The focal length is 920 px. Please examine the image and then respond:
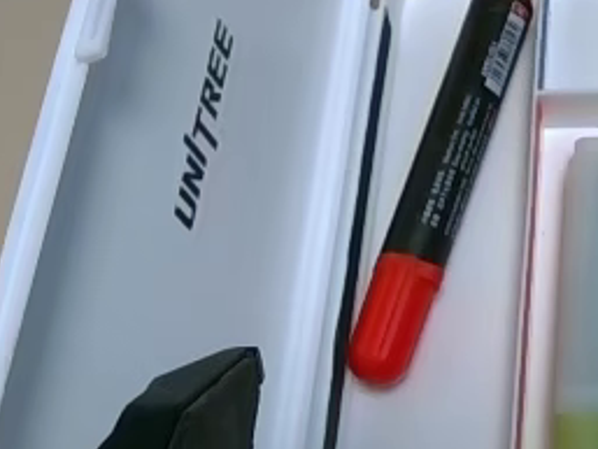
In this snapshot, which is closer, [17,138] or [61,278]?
[61,278]

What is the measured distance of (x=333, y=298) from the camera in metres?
0.237

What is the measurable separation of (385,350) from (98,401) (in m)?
0.076

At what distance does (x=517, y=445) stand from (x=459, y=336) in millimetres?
33

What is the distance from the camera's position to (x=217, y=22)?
0.752ft

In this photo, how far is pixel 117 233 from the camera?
7.52 inches

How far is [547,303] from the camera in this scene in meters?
0.231

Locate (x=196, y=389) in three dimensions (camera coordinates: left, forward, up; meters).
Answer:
(0.012, 0.109, -0.019)

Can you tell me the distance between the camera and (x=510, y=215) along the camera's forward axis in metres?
0.246

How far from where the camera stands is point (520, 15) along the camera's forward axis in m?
0.265

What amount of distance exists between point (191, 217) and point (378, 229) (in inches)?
2.38

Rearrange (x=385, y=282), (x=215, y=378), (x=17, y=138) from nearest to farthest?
(x=215, y=378) < (x=385, y=282) < (x=17, y=138)

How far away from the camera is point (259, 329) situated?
0.222 metres

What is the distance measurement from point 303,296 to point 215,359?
117 millimetres

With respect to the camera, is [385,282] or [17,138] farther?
[17,138]

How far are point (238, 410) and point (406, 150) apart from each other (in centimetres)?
15.9

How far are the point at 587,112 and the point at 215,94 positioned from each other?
103 millimetres

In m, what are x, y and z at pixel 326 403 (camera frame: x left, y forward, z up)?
(-0.007, 0.224, -0.044)

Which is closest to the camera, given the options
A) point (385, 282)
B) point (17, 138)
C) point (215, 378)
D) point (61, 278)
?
point (215, 378)

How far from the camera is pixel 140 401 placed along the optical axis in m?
0.105

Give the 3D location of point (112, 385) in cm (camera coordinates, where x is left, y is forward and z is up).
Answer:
(3.5, 18.2, -3.1)

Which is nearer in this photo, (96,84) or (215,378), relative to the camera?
(215,378)

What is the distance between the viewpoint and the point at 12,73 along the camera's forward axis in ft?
1.061
